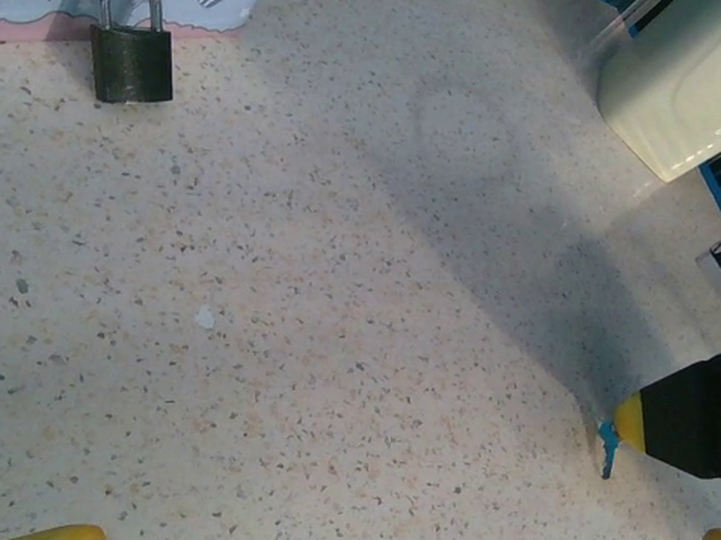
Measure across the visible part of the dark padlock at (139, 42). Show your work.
Actual size ≈ 3.1 cm
Opposite edges: (92, 44), (171, 41)
Apparent size = √((171 - 92)² + (44 - 41)²) = 79 px
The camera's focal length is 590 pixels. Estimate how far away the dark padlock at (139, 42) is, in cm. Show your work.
Distance from the camera = focal length × actual size / apparent size = 590 × 3.1 / 79 = 23.2 cm
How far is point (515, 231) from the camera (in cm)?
39.6
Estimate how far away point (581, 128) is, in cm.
53.3
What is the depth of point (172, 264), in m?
0.236
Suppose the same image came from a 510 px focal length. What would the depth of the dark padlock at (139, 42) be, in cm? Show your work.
Distance from the camera = focal length × actual size / apparent size = 510 × 3.1 / 79 = 20.0 cm
